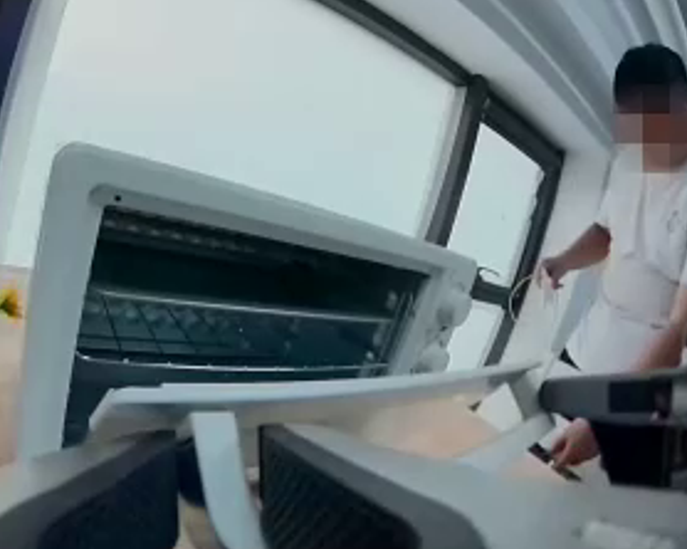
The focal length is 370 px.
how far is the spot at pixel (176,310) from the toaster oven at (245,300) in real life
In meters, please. 0.056 meters.
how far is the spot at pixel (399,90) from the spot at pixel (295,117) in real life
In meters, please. 0.479 meters.
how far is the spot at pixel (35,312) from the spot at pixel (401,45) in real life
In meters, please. 1.523 meters.
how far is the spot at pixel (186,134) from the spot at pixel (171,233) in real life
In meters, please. 0.928 meters.
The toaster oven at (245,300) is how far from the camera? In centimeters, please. 27.3 centimeters.
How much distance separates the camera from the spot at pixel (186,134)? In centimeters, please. 98.1 centimeters.
